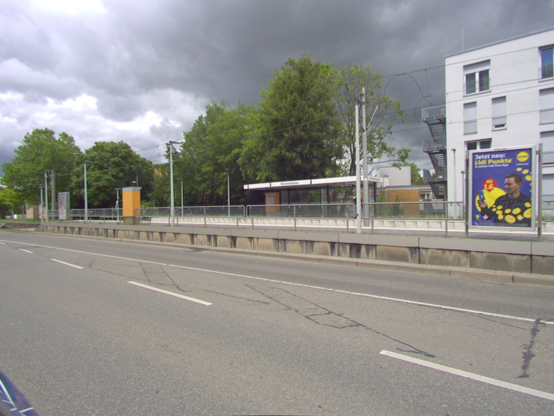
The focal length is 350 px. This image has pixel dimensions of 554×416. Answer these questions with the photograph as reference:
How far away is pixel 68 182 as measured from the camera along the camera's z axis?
211 ft

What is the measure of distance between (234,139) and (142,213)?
2384cm

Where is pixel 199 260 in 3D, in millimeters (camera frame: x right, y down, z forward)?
(-2474, 1619, 11044)

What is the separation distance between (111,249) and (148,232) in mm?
2844

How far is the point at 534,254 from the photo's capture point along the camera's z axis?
766 centimetres

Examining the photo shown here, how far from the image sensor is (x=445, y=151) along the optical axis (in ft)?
116

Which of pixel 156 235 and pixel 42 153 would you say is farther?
pixel 42 153

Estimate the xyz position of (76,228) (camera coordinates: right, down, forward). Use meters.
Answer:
(-13.50, 1.32, 23.04)

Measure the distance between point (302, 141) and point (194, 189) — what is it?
90.7 feet

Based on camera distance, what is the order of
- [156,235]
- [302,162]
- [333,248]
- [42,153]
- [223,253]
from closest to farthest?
[333,248] → [223,253] → [156,235] → [302,162] → [42,153]

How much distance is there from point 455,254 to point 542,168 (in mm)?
2591

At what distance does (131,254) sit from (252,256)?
15.3 ft

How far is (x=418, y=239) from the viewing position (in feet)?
30.0

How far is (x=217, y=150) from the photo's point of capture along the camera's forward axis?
137 feet

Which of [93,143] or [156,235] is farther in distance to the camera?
[93,143]

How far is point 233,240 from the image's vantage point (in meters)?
13.6

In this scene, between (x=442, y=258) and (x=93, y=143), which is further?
(x=93, y=143)

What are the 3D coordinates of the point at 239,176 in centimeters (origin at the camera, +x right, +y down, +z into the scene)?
(-475, -379, 4323)

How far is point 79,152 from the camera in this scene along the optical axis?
69.4 meters

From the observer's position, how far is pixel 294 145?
27.4 m

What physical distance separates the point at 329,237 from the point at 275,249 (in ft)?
7.50

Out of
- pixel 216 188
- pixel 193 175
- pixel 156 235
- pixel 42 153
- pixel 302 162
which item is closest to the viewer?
pixel 156 235

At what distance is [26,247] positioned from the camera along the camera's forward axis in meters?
16.1
